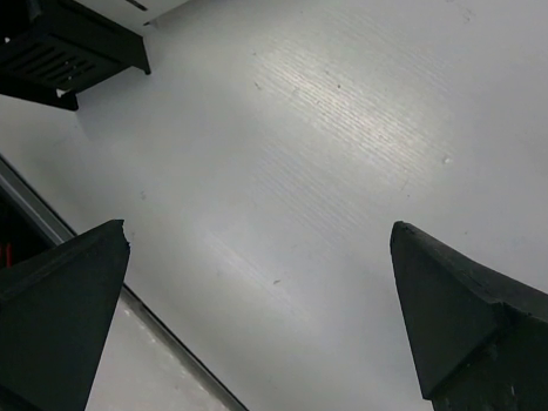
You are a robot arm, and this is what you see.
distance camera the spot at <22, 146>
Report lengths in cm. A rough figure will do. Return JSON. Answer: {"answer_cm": 53}
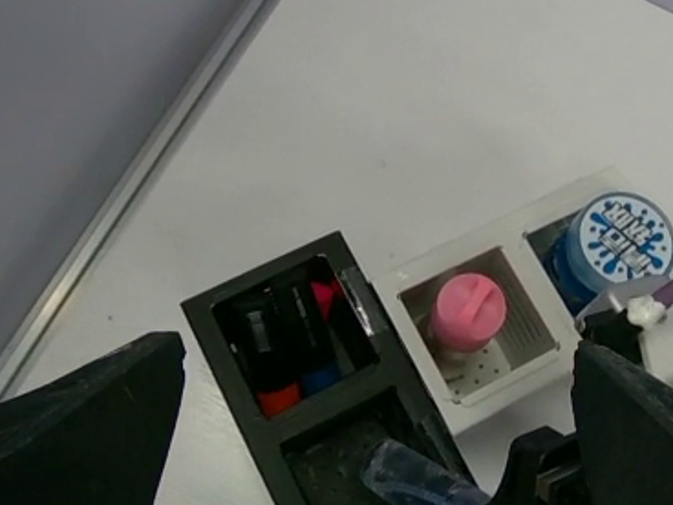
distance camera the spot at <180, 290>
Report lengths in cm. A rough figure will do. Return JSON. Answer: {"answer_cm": 57}
